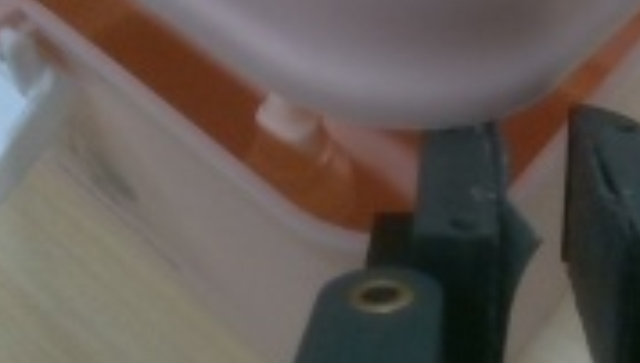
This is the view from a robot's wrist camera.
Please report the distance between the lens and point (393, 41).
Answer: 83 mm
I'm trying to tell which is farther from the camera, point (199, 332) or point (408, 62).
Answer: point (199, 332)
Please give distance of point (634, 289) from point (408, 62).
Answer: 33 mm
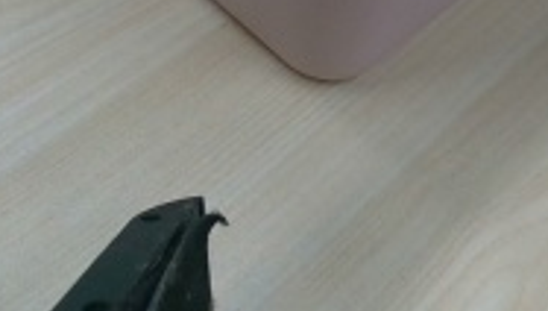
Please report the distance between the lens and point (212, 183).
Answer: 194 mm
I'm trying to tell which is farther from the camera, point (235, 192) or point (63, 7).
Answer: point (63, 7)
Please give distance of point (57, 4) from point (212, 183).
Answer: 86 mm
